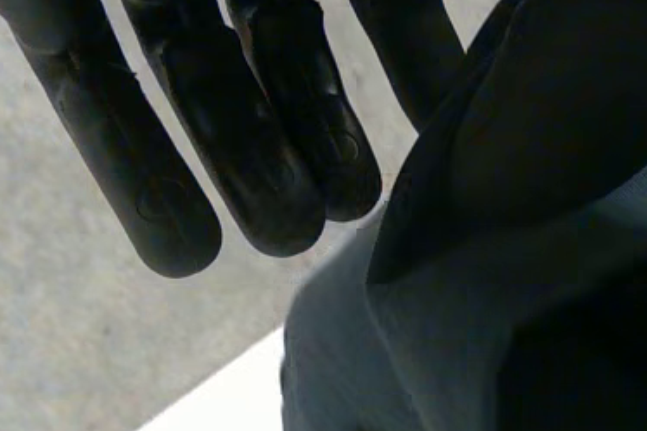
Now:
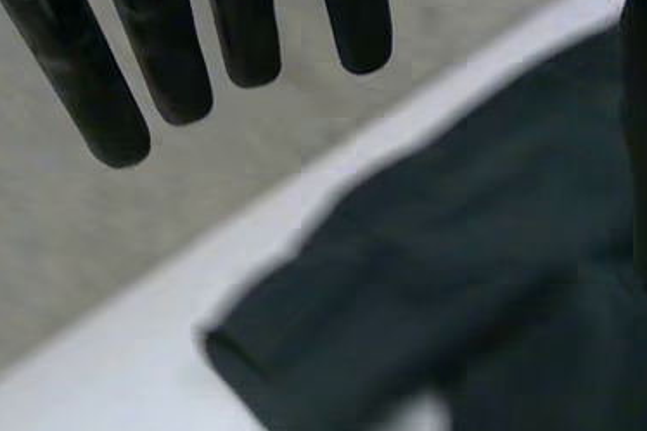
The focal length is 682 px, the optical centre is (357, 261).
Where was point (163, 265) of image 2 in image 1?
[174, 404]
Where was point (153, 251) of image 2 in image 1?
[163, 389]
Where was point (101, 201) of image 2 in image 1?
[107, 340]
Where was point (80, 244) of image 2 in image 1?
[84, 387]
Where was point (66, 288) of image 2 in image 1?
out of view
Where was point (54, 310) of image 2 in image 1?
out of view
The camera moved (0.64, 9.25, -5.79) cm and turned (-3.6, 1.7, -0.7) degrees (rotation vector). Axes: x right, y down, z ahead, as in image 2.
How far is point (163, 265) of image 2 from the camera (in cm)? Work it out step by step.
Same point in image 1: (174, 404)
Lens distortion: small
Corrected for the turn = (174, 404) rotated by (3.6, -1.7, 0.7) degrees = (153, 358)
Disparity in y = 358 − 265 = 93 px
Pixels from centre = 358 − 261 = 97 px
Depth = (focal length × move down − pixels from centre × move ahead) ÷ disparity = (682 × 9.25 − 97 × (-5.79)) ÷ 93 = (6308.5 − (-561.63)) ÷ 93 = 6870.13 ÷ 93 = 73.9 cm
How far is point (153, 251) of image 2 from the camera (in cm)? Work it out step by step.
Same point in image 1: (163, 389)
Lens distortion: small
Corrected for the turn = (163, 389) rotated by (3.6, -1.7, 0.7) degrees = (142, 344)
Disparity in y = 344 − 251 = 93 px
Pixels from centre = 344 − 261 = 83 px
Depth = (focal length × move down − pixels from centre × move ahead) ÷ disparity = (682 × 9.25 − 83 × (-5.79)) ÷ 93 = (6308.5 − (-480.57)) ÷ 93 = 6789.07 ÷ 93 = 73.0 cm
